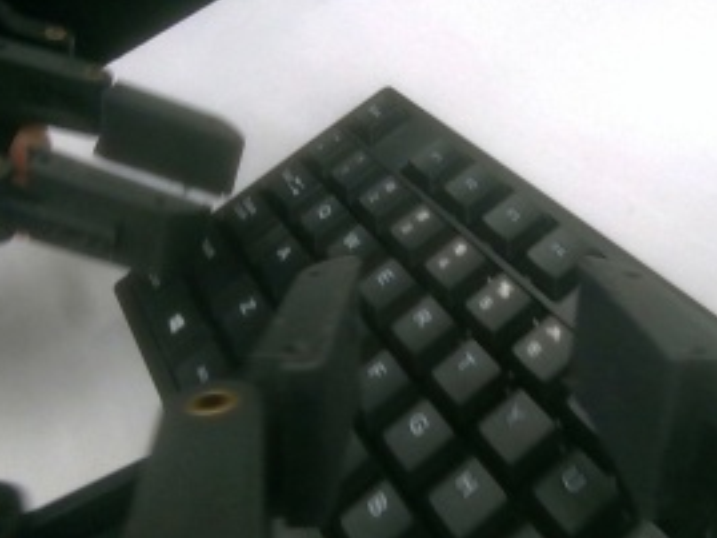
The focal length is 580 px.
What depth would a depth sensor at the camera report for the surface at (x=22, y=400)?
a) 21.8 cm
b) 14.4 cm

a)

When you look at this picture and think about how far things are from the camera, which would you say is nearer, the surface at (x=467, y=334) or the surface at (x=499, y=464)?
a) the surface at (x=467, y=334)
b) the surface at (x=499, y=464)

b)

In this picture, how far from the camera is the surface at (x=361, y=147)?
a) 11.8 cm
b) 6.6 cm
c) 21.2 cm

c)

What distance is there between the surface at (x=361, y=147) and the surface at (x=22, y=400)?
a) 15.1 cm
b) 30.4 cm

a)

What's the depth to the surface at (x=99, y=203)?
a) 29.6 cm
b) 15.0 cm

b)

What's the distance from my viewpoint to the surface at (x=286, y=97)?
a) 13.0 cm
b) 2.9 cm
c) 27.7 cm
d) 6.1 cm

c)

